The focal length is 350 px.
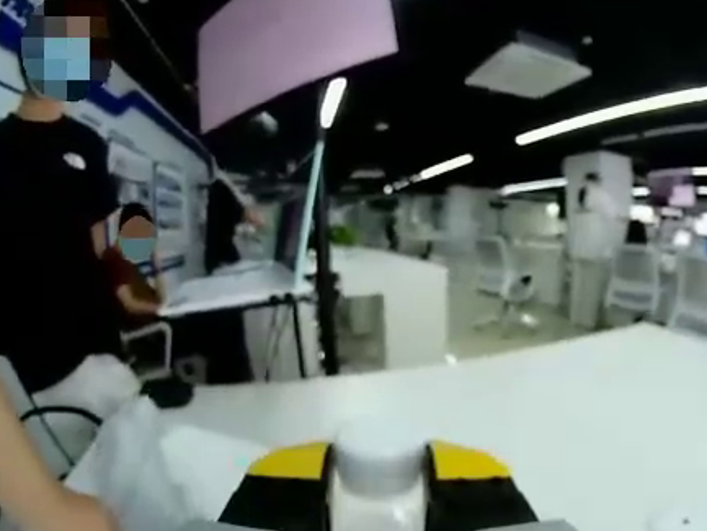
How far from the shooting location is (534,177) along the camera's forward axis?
480.5 cm

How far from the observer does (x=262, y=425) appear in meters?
0.411

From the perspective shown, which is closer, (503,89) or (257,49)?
(257,49)

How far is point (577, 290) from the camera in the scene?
2.915m

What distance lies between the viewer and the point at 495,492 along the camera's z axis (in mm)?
69

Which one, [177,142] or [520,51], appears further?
[177,142]

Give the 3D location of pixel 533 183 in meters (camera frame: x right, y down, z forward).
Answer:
(2.806, -1.341, 4.845)

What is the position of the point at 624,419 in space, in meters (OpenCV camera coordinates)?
(0.362, 0.199, 0.323)

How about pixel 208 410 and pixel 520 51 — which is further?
pixel 520 51

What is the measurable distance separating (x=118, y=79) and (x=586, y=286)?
457.3 centimetres

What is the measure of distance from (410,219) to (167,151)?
3.593m

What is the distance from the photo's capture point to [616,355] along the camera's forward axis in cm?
52.7

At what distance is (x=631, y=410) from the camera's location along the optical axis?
33.5cm

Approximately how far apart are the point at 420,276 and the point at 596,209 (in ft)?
6.593

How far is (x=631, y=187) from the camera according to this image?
367.2 cm

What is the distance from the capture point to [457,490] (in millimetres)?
72

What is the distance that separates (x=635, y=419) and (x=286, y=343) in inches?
61.76

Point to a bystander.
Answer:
(40,237)
